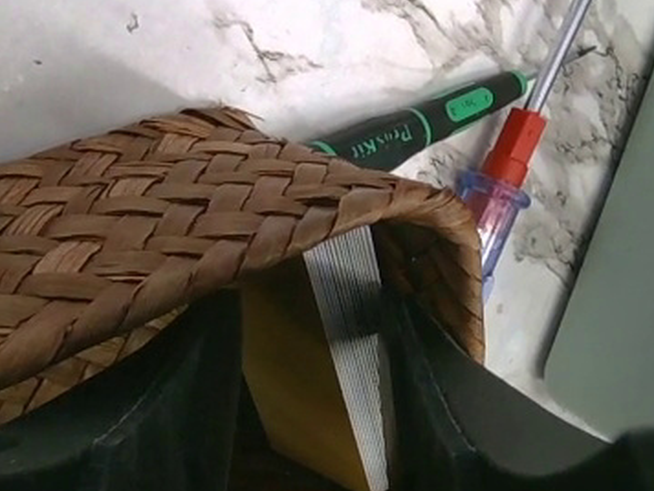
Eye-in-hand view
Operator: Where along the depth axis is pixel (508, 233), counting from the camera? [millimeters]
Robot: 241 millimeters.
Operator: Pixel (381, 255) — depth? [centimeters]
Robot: 14.7 centimeters.
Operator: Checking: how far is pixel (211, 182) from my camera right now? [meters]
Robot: 0.127 meters.
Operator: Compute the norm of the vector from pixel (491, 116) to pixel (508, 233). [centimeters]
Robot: 4.0 centimeters.
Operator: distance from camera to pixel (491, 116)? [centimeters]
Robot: 24.1 centimeters.
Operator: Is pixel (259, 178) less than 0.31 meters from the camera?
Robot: Yep.
